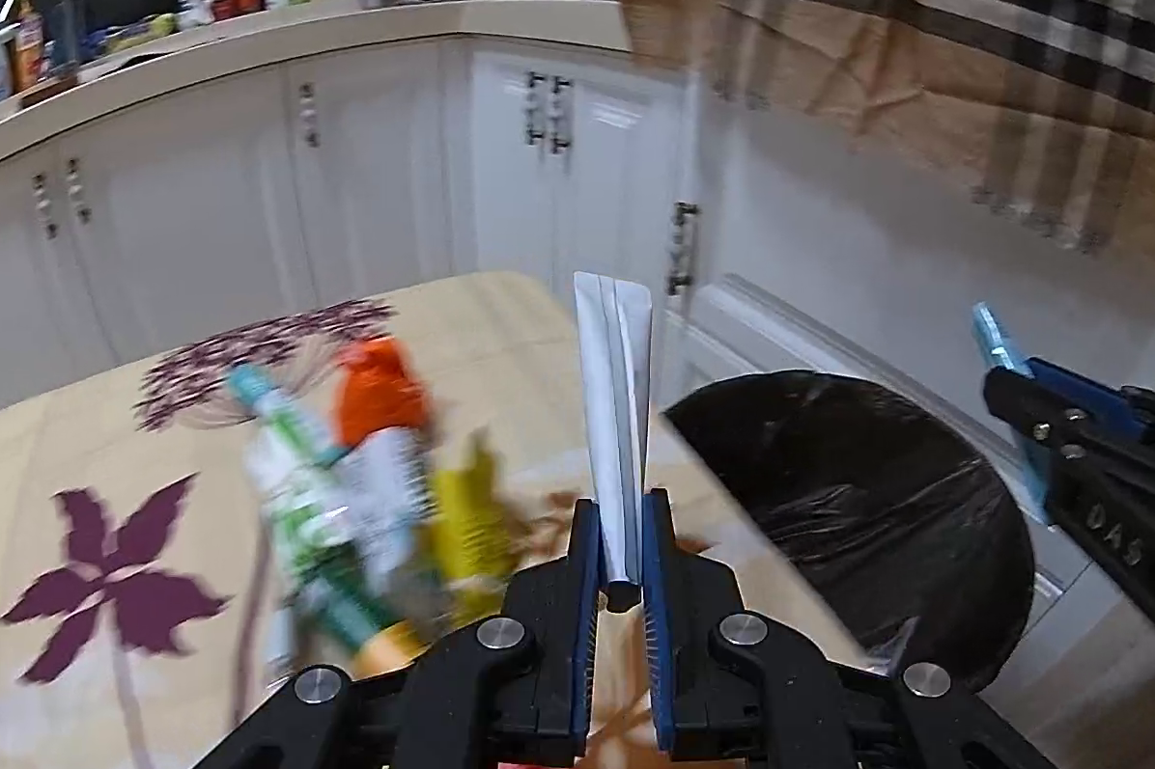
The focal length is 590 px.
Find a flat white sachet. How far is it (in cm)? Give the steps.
Position in the image: (614, 389)
Endpoints: (586, 429), (648, 423)
Size in pixels = √((648 - 586)² + (429 - 423)²) = 62 px
Actual size ≈ 1.5 cm
Depth = focal length × actual size / size in pixels = 590 × 1.5 / 62 = 14.3 cm
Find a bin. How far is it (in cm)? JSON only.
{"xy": [883, 495], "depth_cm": 41.4}
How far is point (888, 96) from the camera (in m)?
0.366
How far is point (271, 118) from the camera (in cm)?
81.4
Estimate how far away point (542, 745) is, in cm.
6.2
